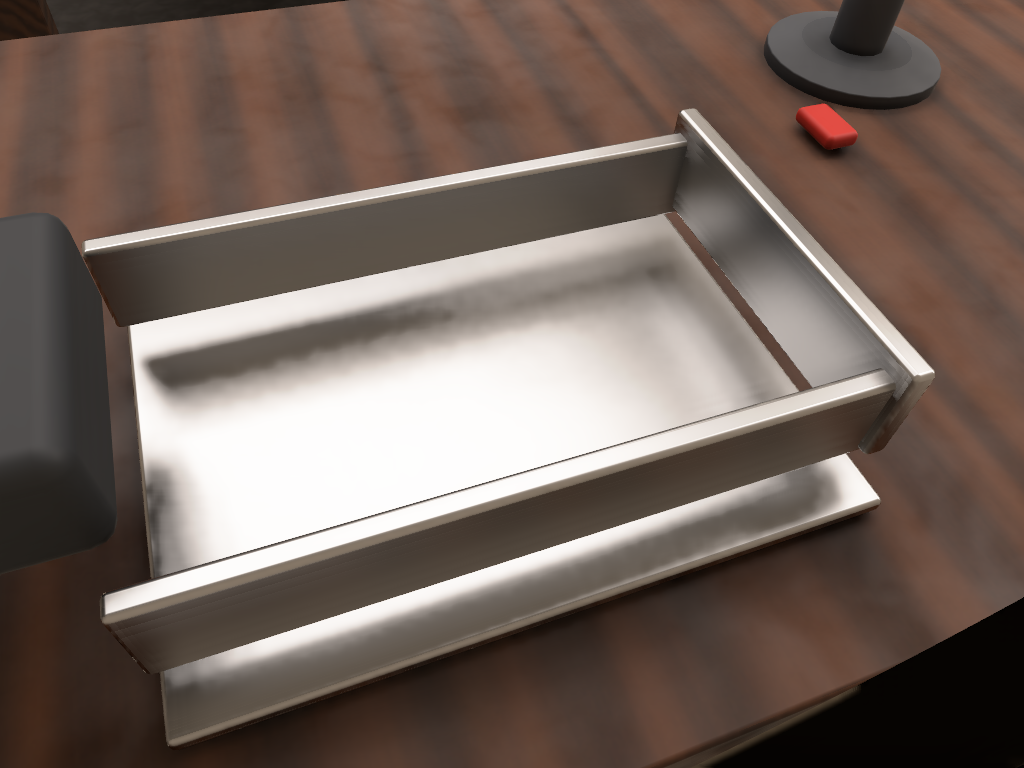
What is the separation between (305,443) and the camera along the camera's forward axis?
0.255 m

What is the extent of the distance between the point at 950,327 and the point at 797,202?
0.089 meters

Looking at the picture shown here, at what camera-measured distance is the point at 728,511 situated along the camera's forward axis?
24.7 cm

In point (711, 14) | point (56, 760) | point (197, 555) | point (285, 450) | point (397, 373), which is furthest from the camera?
point (711, 14)

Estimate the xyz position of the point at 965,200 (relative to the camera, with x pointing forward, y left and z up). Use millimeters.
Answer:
(370, -213, 86)

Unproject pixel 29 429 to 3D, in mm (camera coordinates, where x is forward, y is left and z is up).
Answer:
(164, 100, -9)

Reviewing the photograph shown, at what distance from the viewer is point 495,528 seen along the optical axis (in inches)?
7.93

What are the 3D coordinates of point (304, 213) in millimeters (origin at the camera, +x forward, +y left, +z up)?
(260, 68, 56)

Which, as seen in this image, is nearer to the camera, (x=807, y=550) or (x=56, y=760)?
(x=56, y=760)

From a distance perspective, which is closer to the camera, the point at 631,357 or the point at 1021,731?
the point at 1021,731

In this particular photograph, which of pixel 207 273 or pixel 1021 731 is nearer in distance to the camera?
pixel 1021 731

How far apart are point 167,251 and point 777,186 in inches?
10.53

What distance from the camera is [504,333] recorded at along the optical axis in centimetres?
29.1

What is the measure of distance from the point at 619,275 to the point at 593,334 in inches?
1.38

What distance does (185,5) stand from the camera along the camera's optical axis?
80.74 inches

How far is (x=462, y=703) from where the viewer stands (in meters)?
0.214

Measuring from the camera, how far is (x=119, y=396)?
0.898ft

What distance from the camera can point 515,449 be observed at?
0.258m

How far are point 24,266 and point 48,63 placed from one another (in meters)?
0.278

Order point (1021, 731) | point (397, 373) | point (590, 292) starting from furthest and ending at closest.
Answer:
point (590, 292), point (397, 373), point (1021, 731)

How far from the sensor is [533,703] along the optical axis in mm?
215

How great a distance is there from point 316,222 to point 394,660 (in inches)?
5.59

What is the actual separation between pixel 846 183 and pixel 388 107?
22.6 centimetres
